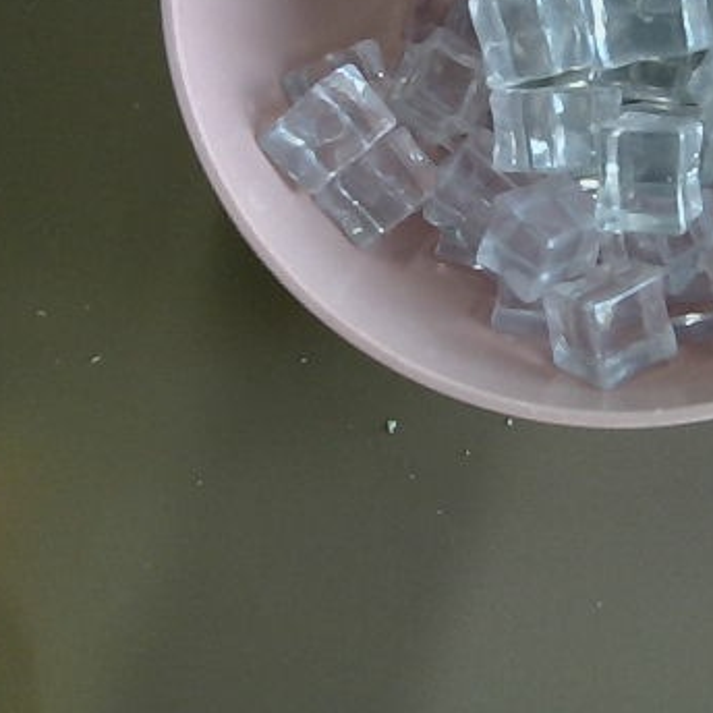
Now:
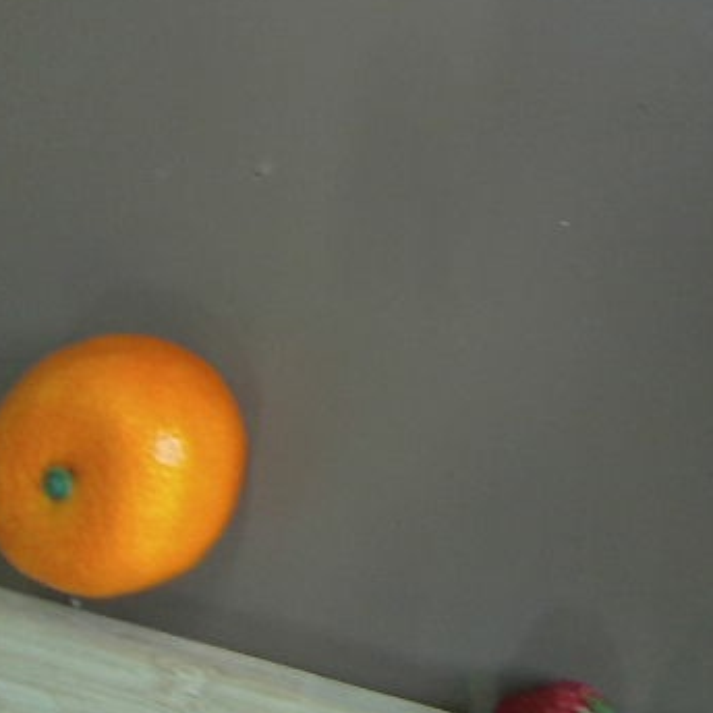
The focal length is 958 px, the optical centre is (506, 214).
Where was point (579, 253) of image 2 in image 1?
out of view
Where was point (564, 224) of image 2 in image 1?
out of view
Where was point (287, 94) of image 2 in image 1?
out of view
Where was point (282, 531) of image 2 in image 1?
out of view
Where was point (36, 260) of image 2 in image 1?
out of view
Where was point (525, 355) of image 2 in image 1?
out of view
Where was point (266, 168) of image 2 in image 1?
out of view
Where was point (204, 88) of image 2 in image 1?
out of view
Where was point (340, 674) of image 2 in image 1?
out of view
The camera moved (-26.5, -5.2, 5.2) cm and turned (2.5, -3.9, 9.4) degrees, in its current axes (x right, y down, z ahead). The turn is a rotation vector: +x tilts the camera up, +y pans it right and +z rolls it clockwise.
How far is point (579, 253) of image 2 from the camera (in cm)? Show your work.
Same point in image 1: out of view, so can't triangulate
Depth ≈ 29.3 cm
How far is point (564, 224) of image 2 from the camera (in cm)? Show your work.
Same point in image 1: out of view, so can't triangulate
Depth ≈ 29.4 cm
